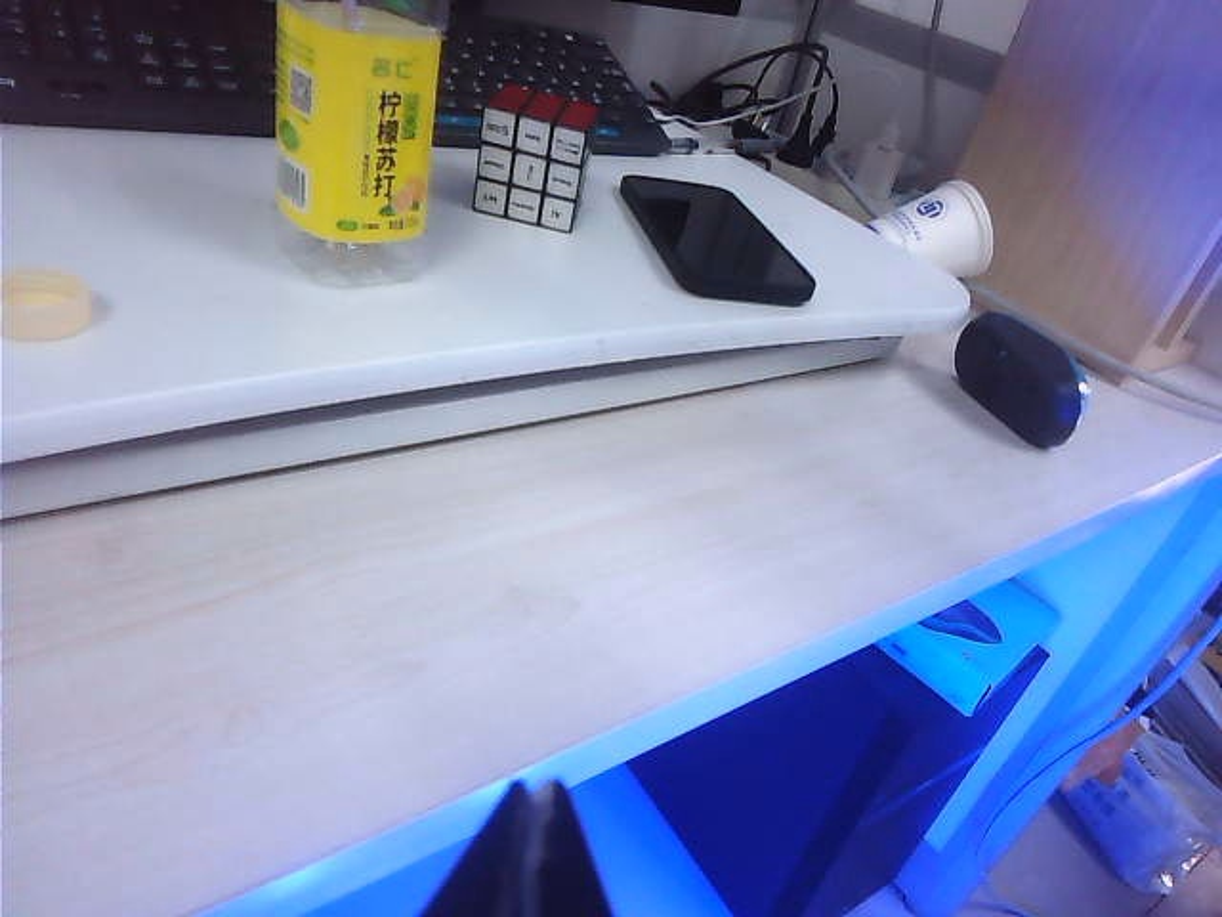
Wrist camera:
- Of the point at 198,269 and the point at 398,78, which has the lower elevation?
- The point at 198,269
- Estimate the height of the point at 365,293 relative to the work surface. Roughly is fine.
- About 0.06 m
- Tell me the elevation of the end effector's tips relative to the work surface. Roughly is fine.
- About 0.15 m
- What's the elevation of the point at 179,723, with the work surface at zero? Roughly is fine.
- About 0.00 m
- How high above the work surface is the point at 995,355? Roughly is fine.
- About 0.04 m
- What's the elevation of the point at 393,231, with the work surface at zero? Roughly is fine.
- About 0.08 m
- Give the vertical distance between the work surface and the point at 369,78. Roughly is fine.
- About 0.15 m
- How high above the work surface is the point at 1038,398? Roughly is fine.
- About 0.03 m
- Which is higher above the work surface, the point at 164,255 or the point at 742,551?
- The point at 164,255
